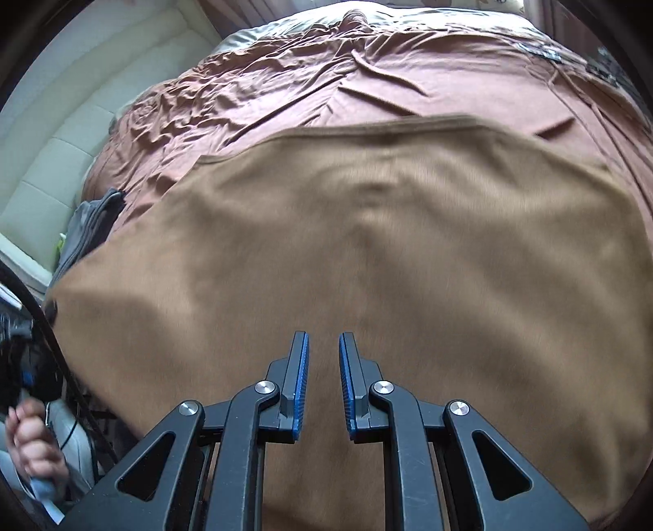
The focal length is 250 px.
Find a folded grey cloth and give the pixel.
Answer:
[88,229]

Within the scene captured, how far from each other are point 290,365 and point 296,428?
29mm

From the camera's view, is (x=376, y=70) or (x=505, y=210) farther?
(x=376, y=70)

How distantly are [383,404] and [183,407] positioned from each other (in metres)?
0.07

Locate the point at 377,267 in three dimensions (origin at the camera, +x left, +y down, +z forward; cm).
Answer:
(-3.2, -0.6, 16.0)

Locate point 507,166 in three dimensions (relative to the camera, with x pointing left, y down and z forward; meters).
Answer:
(-0.138, -0.084, 0.148)

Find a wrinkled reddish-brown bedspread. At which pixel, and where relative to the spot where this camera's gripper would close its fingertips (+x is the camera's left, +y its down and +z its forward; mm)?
(286, 94), offset (69, -347, 230)

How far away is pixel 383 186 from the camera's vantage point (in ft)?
0.59

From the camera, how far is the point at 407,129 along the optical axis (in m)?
0.20

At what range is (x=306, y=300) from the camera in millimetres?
170

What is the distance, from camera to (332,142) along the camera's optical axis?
0.715 ft

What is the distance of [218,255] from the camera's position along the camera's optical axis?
21.2cm

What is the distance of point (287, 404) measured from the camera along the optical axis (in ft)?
0.25

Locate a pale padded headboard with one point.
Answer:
[53,163]

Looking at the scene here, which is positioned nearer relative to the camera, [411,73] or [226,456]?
[226,456]

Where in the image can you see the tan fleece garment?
(367, 253)

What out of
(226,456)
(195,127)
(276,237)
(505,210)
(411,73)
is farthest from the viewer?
(195,127)

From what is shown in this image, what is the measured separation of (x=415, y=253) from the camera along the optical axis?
0.15m

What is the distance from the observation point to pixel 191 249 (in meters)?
0.23

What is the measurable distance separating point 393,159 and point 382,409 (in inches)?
7.19

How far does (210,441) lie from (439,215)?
17.2 centimetres
